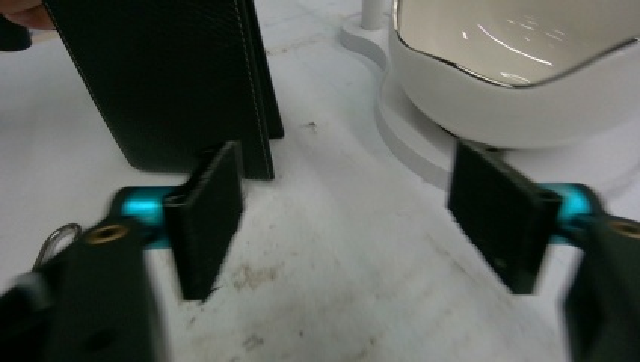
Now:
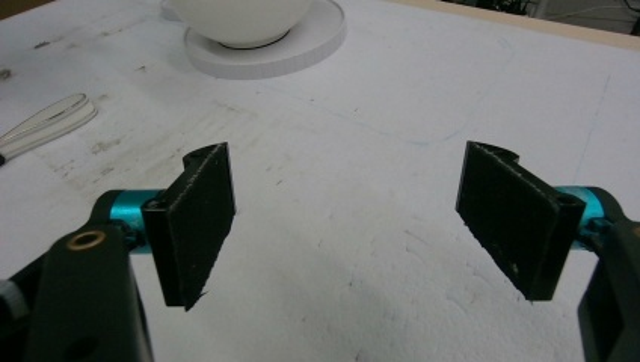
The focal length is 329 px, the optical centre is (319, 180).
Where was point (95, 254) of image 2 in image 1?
on the gripper
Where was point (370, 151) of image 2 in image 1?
out of view
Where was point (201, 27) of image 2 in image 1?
[436, 111]
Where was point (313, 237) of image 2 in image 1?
out of view
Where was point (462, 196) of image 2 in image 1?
on the gripper
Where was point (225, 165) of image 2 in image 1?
on the gripper
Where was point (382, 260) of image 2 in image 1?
out of view
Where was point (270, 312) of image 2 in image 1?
out of view
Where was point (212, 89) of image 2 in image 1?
[419, 205]
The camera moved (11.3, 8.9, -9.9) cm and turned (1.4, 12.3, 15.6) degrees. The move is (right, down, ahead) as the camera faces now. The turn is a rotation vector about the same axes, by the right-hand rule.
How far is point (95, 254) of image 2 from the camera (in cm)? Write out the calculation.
Match in image 1: it moves with the camera, so can't triangulate
Depth ≈ 6.5 cm
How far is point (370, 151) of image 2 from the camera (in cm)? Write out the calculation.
Match in image 1: out of view, so can't triangulate
Depth ≈ 22.2 cm
